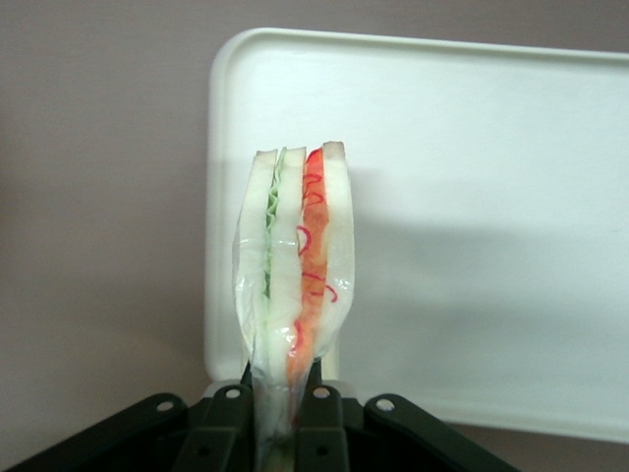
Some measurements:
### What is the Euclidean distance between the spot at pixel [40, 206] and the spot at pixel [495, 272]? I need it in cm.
34.5 cm

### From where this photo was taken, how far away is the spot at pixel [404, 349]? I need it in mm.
291 mm

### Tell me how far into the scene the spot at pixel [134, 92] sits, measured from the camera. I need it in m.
0.266 m

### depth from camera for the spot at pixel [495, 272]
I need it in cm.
27.4 cm

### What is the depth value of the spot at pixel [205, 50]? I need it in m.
0.257 m

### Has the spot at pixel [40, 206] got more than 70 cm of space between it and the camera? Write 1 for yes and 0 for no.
0

